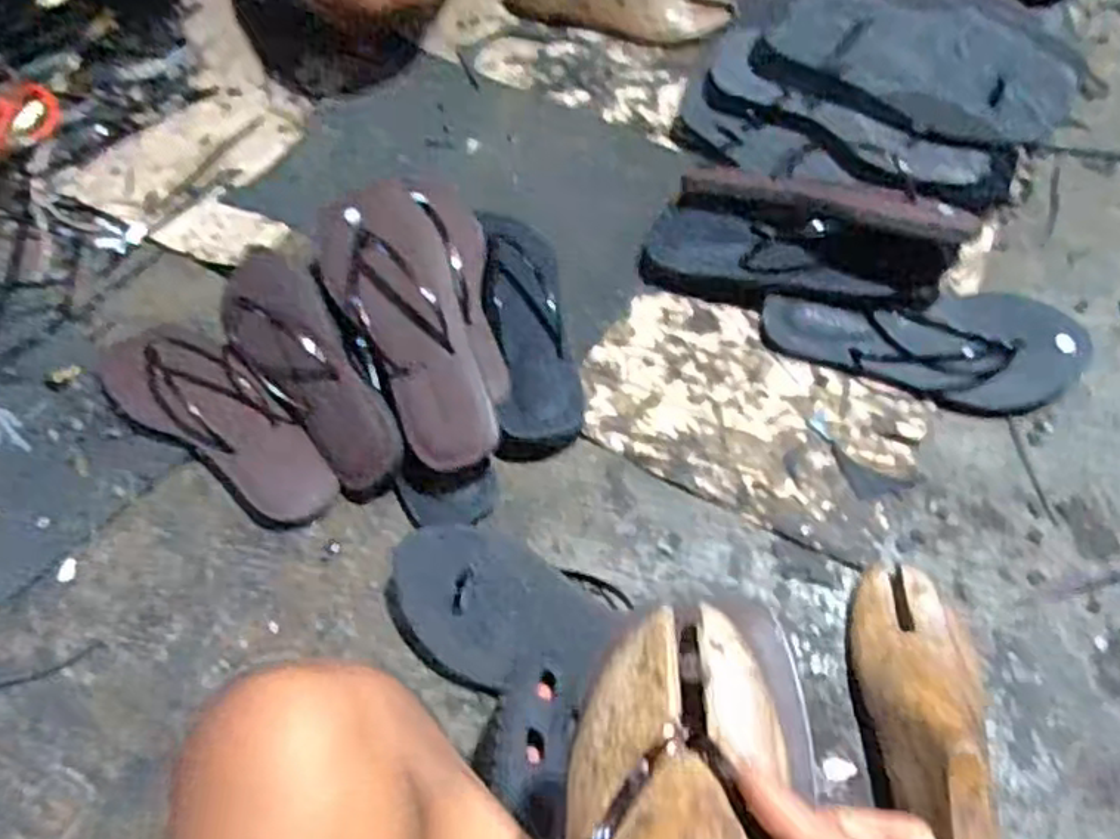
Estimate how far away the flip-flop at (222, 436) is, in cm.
72.3
